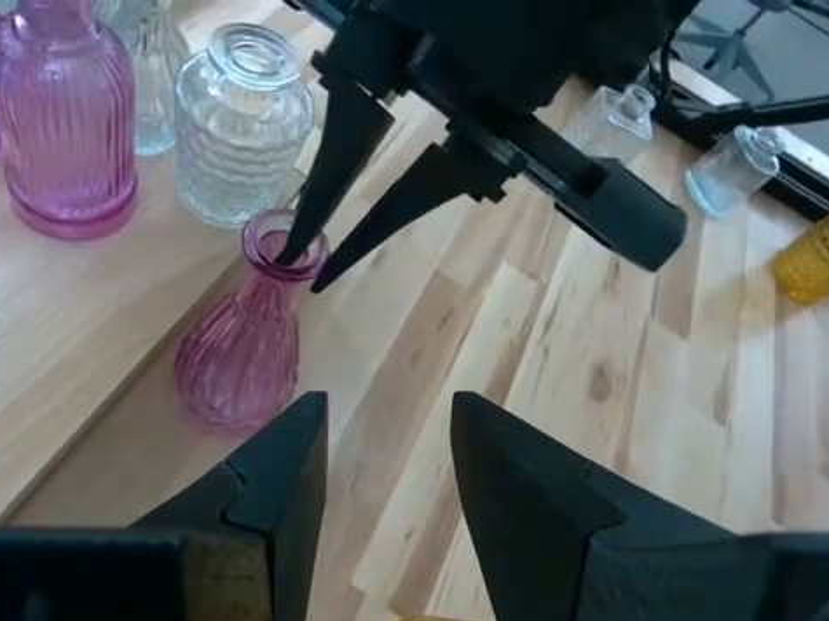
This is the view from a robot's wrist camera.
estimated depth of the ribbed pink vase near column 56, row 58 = 0.23 m
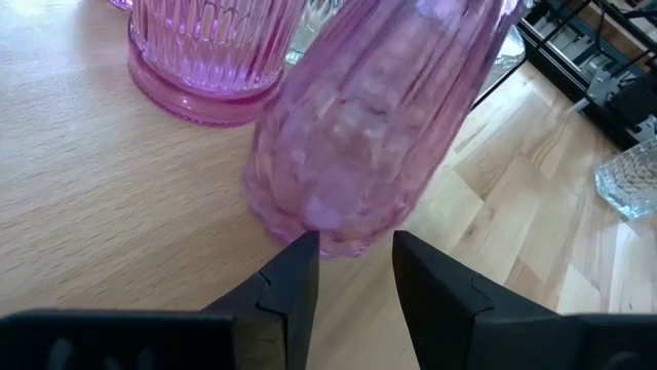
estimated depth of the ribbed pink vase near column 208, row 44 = 0.12 m
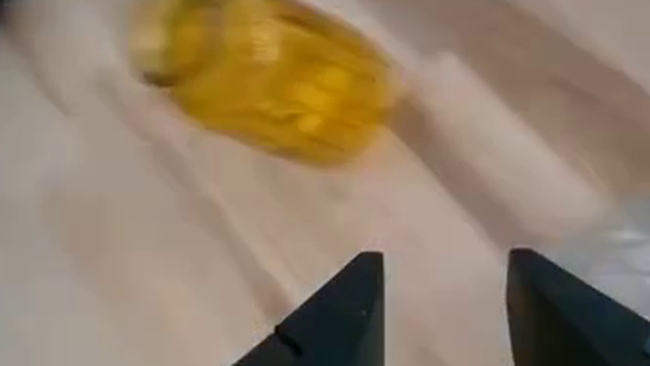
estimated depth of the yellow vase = 0.21 m
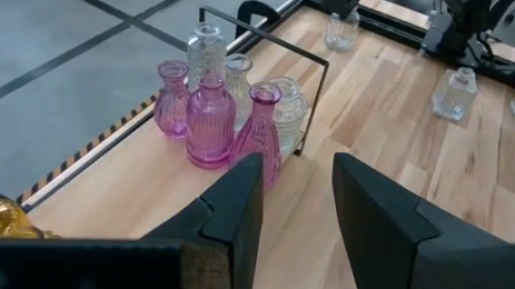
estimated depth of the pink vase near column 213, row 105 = 0.42 m
